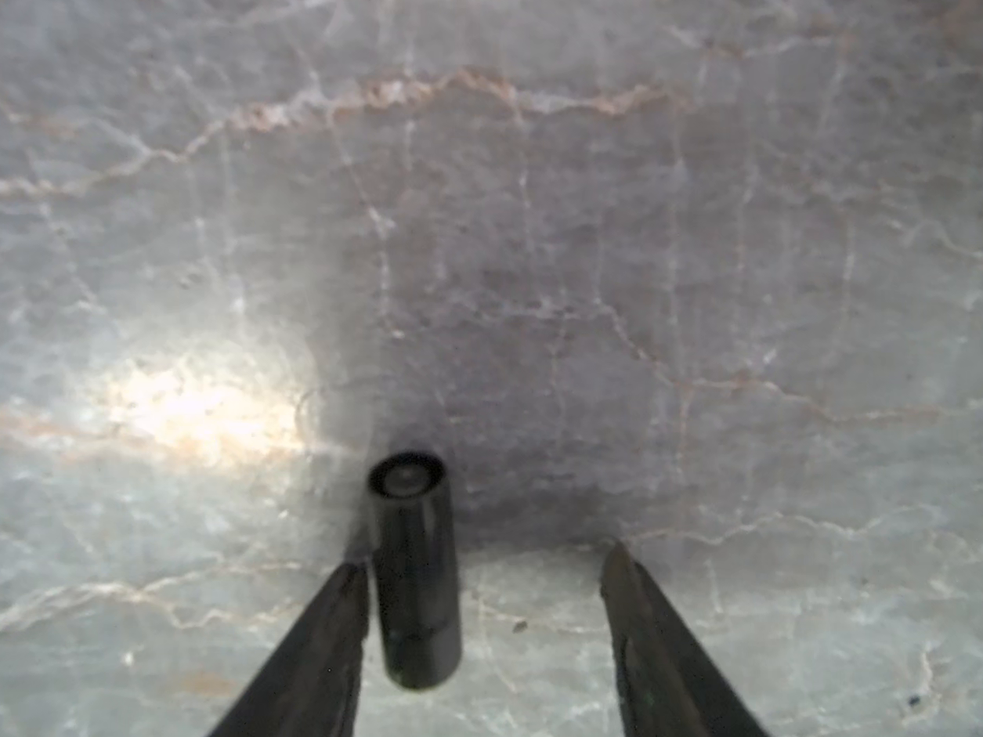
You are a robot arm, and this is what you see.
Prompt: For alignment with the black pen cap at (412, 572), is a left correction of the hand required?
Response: Yes

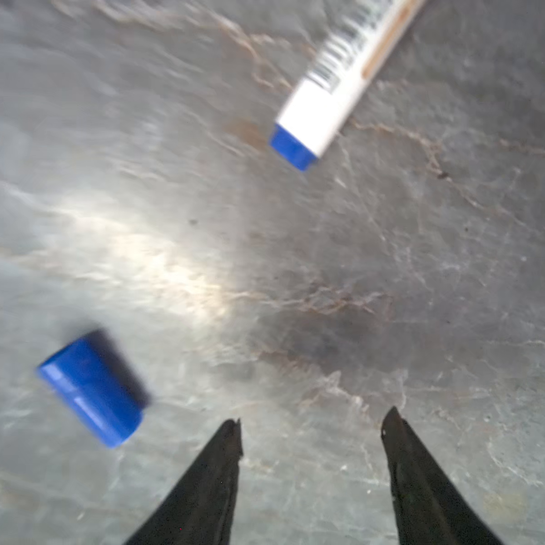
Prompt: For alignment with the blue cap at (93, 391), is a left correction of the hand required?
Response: Yes

